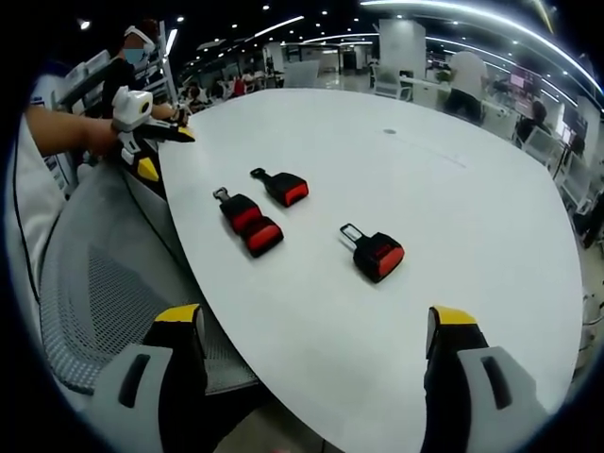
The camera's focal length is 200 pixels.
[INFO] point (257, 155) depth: 491 mm
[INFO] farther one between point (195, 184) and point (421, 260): point (195, 184)
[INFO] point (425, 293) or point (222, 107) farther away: point (222, 107)
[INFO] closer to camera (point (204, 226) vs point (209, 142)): point (204, 226)
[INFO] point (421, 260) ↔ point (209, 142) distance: 710 mm
